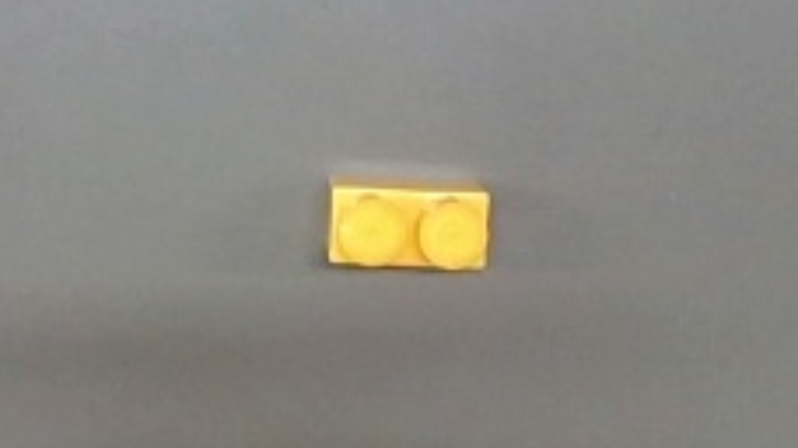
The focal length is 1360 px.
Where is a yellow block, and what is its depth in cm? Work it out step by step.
Pixel: (390, 225)
Edges: (329, 222), (487, 230)
Size in pixels = √((487 - 329)² + (230 - 222)²) = 158 px
True size ≈ 6.1 cm
Distance from the camera = focal length · true size / size in pixels = 1360 · 6.1 / 158 = 52.5 cm
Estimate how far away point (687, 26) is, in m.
0.563
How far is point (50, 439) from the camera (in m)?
0.592
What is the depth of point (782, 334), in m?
0.578
